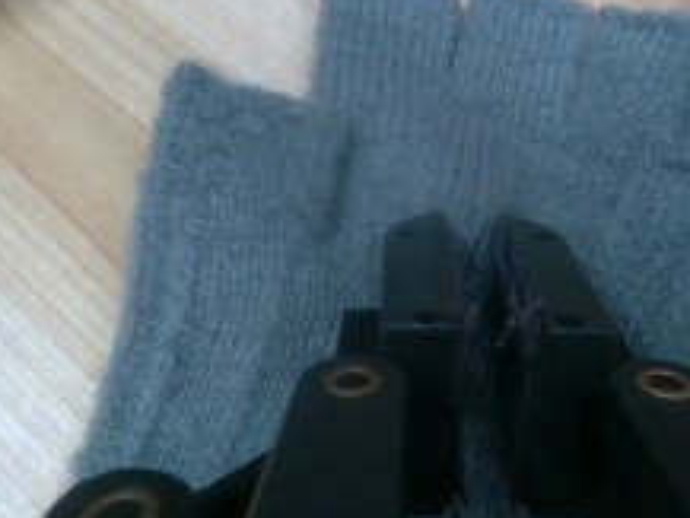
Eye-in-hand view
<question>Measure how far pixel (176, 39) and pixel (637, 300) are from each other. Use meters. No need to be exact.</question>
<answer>0.09 meters</answer>
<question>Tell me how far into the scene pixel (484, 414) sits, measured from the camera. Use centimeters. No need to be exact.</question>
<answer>9 centimeters</answer>
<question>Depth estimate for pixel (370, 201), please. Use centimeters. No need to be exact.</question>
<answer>10 centimeters</answer>
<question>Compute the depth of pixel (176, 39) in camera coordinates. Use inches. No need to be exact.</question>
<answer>5 inches</answer>
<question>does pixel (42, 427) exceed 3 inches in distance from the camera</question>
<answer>Yep</answer>
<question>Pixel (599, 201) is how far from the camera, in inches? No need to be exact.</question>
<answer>4 inches</answer>
